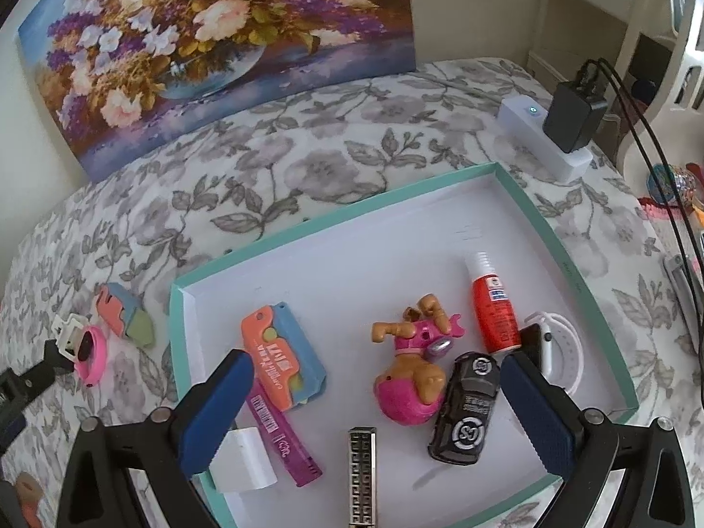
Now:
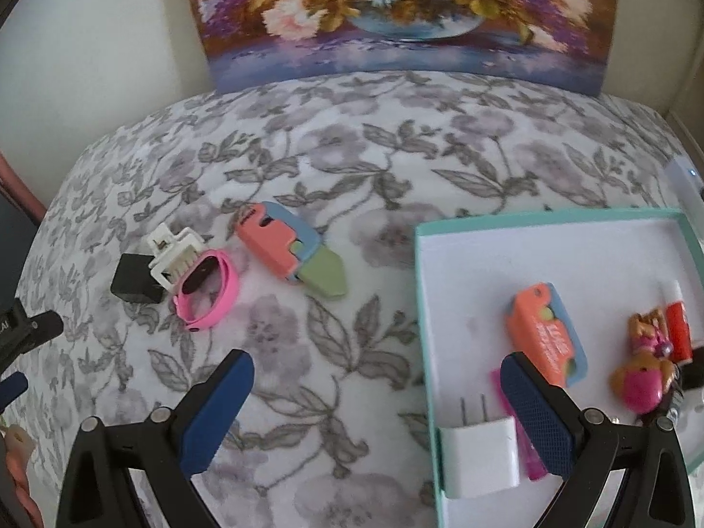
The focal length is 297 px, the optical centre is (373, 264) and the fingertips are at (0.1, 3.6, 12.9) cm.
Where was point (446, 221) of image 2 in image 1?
[197, 270]
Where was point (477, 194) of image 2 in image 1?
[239, 232]
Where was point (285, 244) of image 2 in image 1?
[117, 314]
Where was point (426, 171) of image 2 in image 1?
[206, 223]
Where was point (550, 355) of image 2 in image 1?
[272, 373]
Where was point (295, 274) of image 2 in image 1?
[125, 334]
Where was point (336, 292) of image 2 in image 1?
[145, 343]
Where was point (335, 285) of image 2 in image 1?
[145, 337]
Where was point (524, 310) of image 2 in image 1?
[247, 335]
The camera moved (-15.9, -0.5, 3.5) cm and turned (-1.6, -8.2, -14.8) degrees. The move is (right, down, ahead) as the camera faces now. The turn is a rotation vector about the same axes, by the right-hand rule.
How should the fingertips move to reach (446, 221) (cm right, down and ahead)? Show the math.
Same point in image 1: (197, 270)
Lens distortion: too large to triangulate
Depth: about 18.6 cm
Right of the camera: about 4.7 cm
Down from the camera: about -2.8 cm
From the fingertips = (right, down, depth) - fingertips = (4.7, -2.8, 18.6) - (0.1, 3.6, 12.9) = (4.6, -6.4, 5.7) cm
If I closed now, would that point be between the fingertips? no
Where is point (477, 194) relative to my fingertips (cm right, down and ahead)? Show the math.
Same point in image 1: (239, 232)
Lens distortion: too large to triangulate
Depth: about 23.0 cm
Right of the camera: about 8.5 cm
Down from the camera: about -5.8 cm
From the fingertips = (right, down, depth) - fingertips = (8.5, -5.8, 23.0) - (0.1, 3.6, 12.9) = (8.4, -9.4, 10.1) cm
If I closed now, would that point be between the fingertips? no
